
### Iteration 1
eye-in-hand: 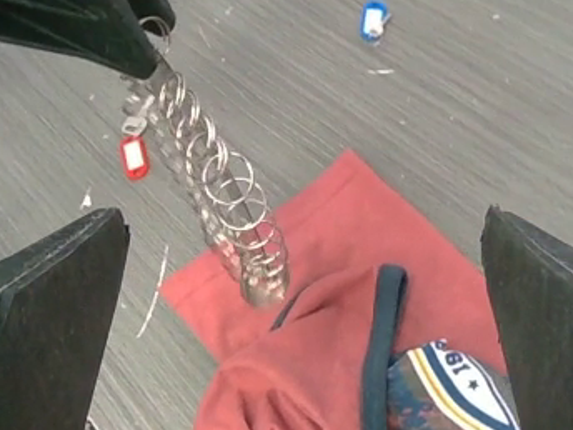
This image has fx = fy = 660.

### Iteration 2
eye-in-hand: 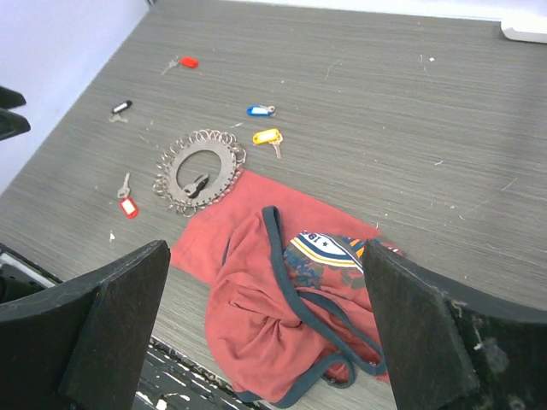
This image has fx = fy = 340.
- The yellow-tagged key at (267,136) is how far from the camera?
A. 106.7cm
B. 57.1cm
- B
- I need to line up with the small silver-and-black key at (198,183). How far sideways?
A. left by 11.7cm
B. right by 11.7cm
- A
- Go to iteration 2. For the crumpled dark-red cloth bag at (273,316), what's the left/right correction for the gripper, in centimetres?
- Right by 0.8cm.
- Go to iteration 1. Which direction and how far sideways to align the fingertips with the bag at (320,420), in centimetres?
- Right by 0.8cm.
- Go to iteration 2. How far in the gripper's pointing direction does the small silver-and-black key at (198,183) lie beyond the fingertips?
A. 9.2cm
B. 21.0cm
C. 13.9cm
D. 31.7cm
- D
